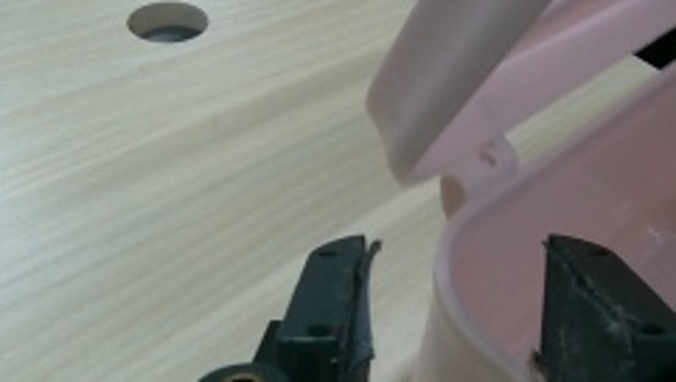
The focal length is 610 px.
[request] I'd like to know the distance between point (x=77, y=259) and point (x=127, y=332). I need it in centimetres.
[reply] The actual distance between point (x=77, y=259) and point (x=127, y=332) is close to 4.5 centimetres.
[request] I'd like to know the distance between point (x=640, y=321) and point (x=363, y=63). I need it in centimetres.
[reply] The actual distance between point (x=640, y=321) and point (x=363, y=63) is close to 33.9 centimetres.
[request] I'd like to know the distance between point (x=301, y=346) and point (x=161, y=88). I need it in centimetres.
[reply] The actual distance between point (x=301, y=346) and point (x=161, y=88) is close to 30.8 centimetres.
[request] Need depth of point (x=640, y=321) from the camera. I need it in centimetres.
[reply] The distance from the camera to point (x=640, y=321) is 6.7 centimetres.
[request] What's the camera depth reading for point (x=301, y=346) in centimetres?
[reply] Relative to the camera, point (x=301, y=346) sits at a depth of 7.4 centimetres.
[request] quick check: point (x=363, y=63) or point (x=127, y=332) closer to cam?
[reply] Of point (x=363, y=63) and point (x=127, y=332), the shallower in depth is point (x=127, y=332).
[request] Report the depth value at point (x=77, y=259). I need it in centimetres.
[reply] Point (x=77, y=259) sits 27.2 centimetres from the camera.
